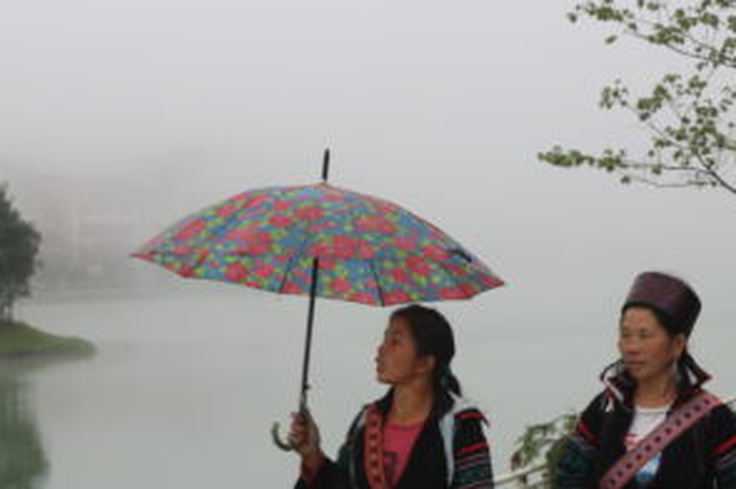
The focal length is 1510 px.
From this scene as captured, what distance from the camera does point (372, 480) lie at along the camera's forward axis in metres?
4.28

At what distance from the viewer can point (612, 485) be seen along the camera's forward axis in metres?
4.13

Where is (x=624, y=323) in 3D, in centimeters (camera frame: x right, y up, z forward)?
(71, -22, 412)

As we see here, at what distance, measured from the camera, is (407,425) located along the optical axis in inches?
171

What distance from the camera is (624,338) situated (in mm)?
4121

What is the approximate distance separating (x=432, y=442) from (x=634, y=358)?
2.08ft

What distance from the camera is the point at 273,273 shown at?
4643 millimetres

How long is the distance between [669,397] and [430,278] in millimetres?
812

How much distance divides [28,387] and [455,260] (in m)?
57.6

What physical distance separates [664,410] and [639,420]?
3.0 inches

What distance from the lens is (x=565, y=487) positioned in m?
4.18

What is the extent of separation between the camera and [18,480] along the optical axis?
33187 millimetres

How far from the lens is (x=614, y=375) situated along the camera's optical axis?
4225 mm

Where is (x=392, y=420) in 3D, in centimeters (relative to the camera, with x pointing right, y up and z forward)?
(7, -52, 439)

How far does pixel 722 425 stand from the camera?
4142 millimetres

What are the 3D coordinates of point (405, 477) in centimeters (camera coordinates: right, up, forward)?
(11, -67, 427)
